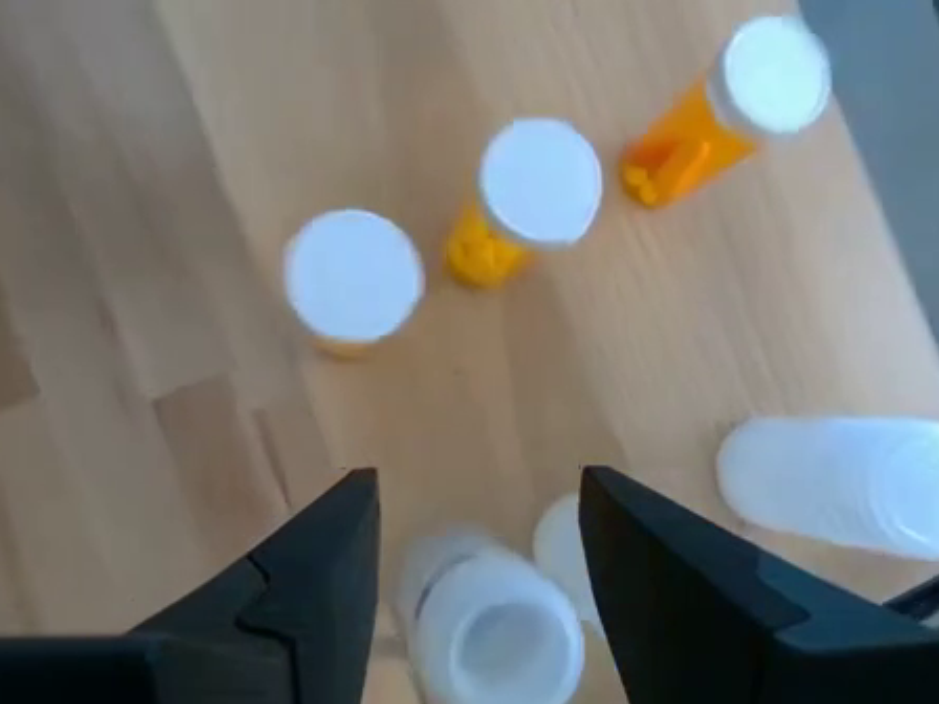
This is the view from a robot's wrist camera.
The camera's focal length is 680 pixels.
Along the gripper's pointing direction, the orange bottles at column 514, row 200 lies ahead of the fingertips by 48 millimeters.
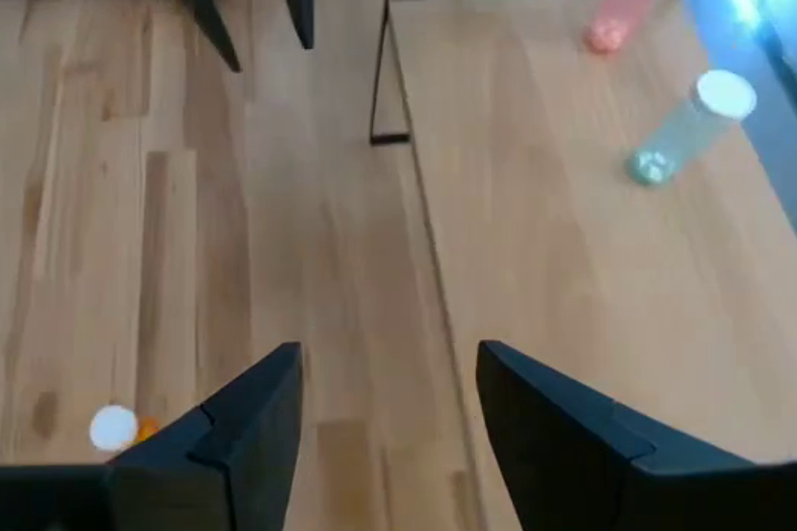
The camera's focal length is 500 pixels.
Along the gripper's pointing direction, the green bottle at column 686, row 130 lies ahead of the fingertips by 149 millimeters.
